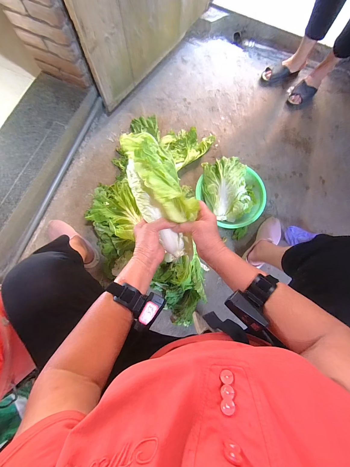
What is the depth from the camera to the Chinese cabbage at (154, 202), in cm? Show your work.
Edge pixels: (120, 137), (191, 256)
True size across the line of sight ~ 28.4 cm
Size in the image = sqrt((191 - 120)**2 + (256 - 137)**2) = 139 px
Focal length ~ 200 px
Depth = focal length * true size / size in the image = 200 * 28.4 / 139 = 40.9 cm
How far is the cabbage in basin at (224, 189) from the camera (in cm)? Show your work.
Edge pixels: (227, 157), (227, 221)
True size across the line of sight ~ 26.8 cm
Size in the image = 221 - 157 = 64 px
Depth = focal length * true size / size in the image = 200 * 26.8 / 64 = 83.8 cm
